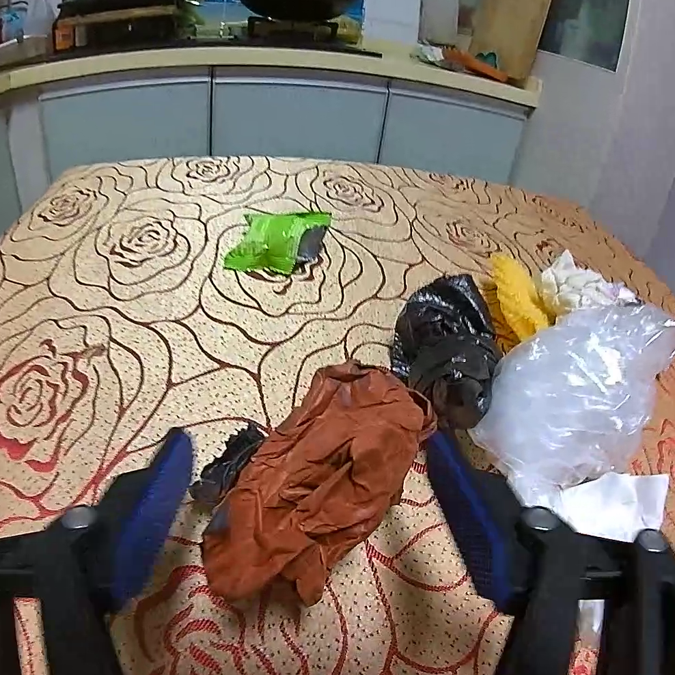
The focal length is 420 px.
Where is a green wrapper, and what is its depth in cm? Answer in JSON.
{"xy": [280, 242], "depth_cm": 25.5}
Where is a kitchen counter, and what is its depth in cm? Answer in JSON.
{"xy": [239, 58], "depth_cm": 68.0}
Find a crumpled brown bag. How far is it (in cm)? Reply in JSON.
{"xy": [321, 485], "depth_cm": 10.2}
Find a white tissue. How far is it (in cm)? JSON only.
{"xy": [615, 502], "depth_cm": 12.0}
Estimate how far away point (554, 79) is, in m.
0.72
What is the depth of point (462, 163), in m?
0.90
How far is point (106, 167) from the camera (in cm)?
39.3
